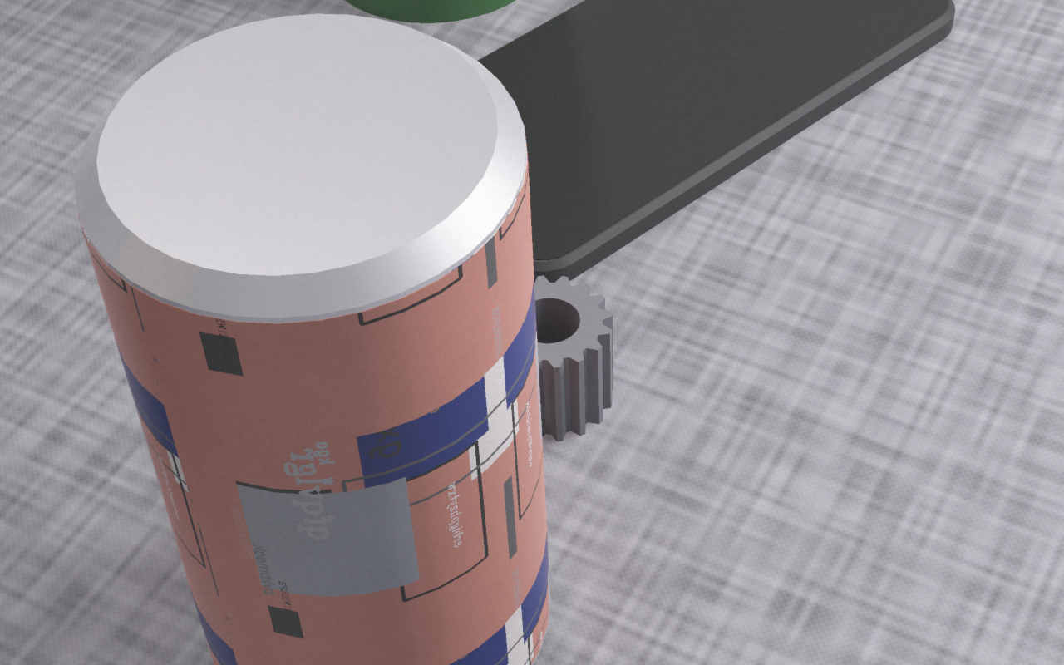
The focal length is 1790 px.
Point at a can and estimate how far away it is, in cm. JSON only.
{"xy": [332, 339], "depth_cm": 24.4}
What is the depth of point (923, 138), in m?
0.44
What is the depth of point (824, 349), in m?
0.39
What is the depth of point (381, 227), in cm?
24.5
